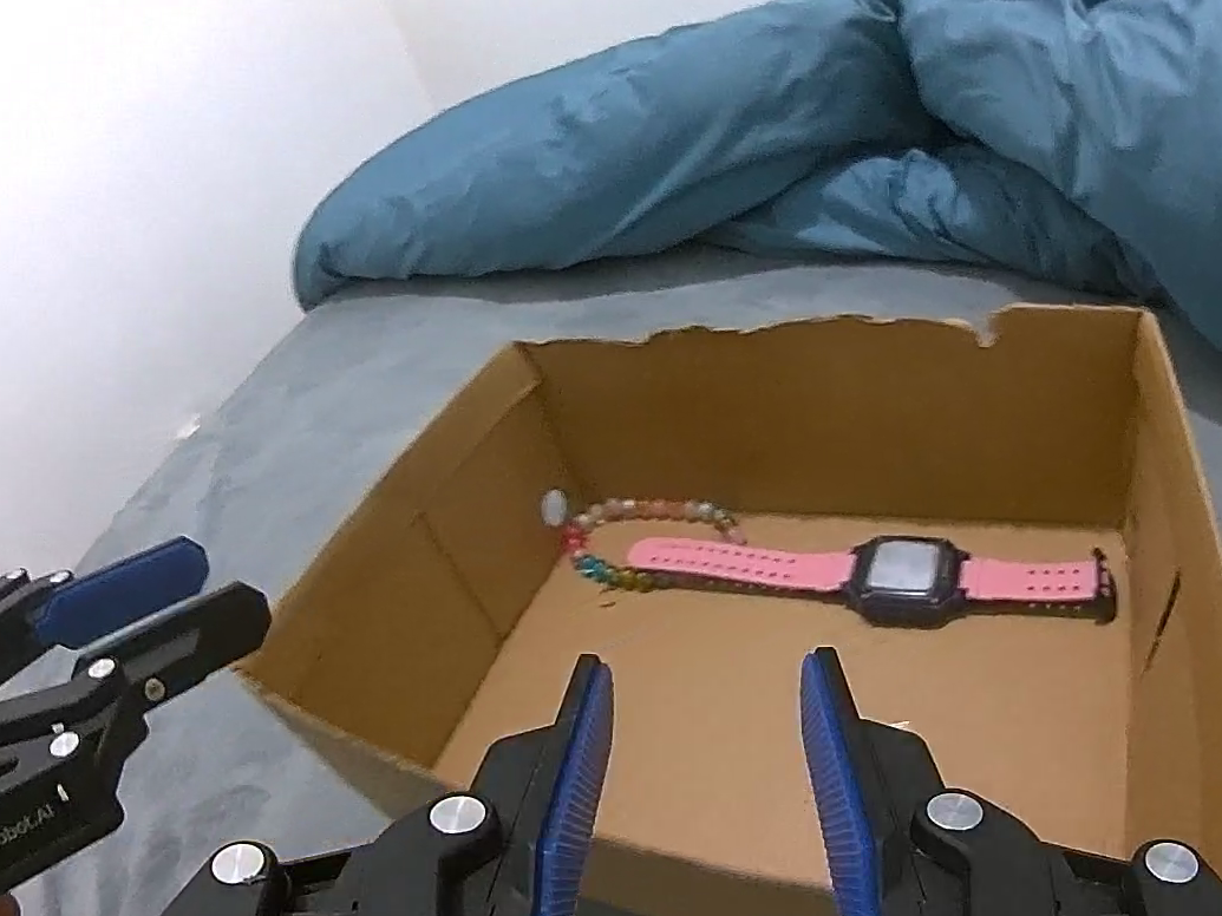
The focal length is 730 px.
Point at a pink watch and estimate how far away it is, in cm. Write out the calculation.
Position in the image: (897, 578)
Opposite edges: (869, 621), (874, 538)
Apparent span = √((874 − 869)² + (621 − 538)²) = 83 px
Physical span ≈ 3.6 cm
Depth = focal length × physical span / apparent span = 730 × 3.6 / 83 = 31.7 cm
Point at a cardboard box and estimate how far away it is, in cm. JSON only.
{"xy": [438, 627], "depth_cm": 30.9}
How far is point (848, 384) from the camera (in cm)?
30.3
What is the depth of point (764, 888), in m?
0.137
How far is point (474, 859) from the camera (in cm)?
7.0
